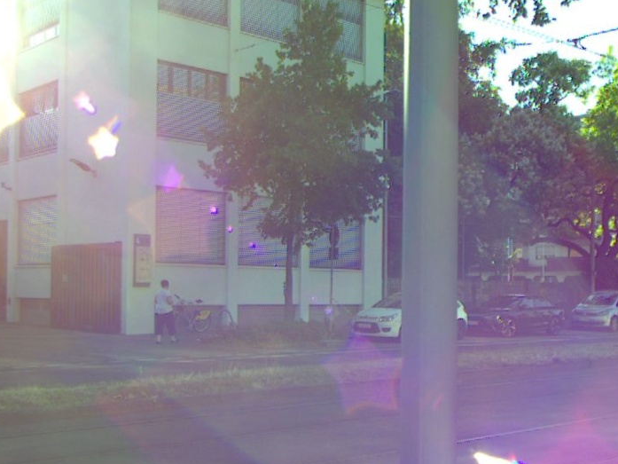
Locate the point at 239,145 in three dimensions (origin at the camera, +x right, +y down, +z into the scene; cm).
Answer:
(-194, -233, 2468)

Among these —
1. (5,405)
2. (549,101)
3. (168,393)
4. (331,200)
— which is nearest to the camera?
(5,405)

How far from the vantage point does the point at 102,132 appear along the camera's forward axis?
2672 centimetres

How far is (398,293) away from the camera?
3.63m

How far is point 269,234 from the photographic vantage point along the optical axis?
29.8 metres

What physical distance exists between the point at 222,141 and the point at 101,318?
21.3ft

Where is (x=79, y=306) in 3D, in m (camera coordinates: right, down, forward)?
(-7.20, 2.26, 27.15)

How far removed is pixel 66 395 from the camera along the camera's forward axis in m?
10.2

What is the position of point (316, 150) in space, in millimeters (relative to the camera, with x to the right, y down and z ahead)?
(192, -2114, 23914)

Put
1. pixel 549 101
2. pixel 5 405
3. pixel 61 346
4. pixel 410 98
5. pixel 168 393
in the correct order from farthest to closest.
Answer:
1. pixel 549 101
2. pixel 61 346
3. pixel 168 393
4. pixel 5 405
5. pixel 410 98

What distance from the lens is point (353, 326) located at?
26.0m

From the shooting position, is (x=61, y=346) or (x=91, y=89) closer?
(x=61, y=346)

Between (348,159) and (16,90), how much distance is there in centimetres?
1497

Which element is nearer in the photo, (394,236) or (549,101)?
(394,236)

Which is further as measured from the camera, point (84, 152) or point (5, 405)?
point (84, 152)

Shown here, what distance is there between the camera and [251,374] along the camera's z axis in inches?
488

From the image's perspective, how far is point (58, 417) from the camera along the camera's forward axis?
966 cm

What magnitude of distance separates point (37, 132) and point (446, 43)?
28.7m

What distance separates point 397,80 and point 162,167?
2362cm

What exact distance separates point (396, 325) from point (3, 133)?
102 ft

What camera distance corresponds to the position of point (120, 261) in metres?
25.7

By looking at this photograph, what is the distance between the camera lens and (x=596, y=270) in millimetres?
44194

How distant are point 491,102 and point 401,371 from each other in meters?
40.7
